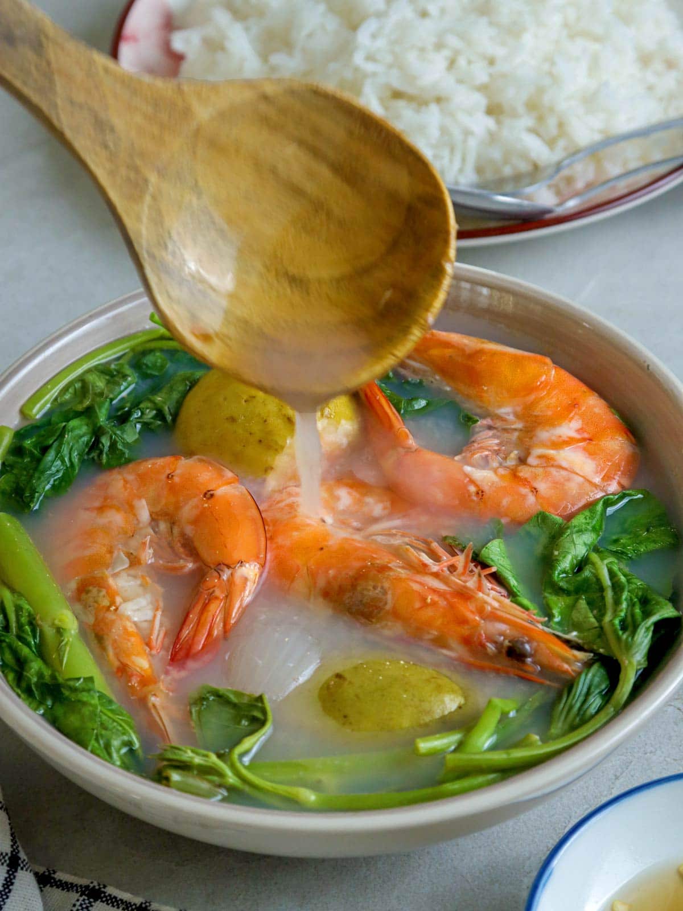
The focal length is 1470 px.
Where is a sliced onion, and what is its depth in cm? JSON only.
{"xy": [271, 656], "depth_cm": 40.9}
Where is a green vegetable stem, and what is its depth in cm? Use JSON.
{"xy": [285, 774], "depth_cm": 38.4}
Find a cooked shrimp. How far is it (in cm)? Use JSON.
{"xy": [408, 586], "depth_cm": 42.0}
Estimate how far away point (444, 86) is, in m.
0.609
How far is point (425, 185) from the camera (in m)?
0.400
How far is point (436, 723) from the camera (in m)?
0.394
